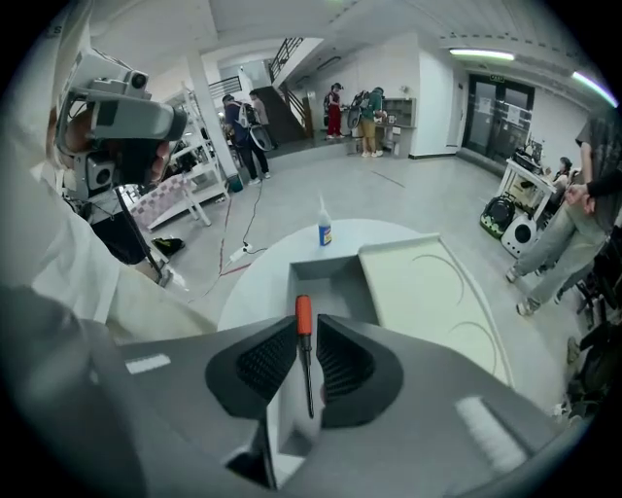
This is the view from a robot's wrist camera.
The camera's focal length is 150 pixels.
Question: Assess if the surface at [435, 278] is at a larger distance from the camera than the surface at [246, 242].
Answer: Nope

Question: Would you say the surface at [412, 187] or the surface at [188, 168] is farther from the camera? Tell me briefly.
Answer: The surface at [188, 168] lies farther out.

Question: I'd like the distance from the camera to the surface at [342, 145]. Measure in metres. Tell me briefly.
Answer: 2.81 m from the camera.

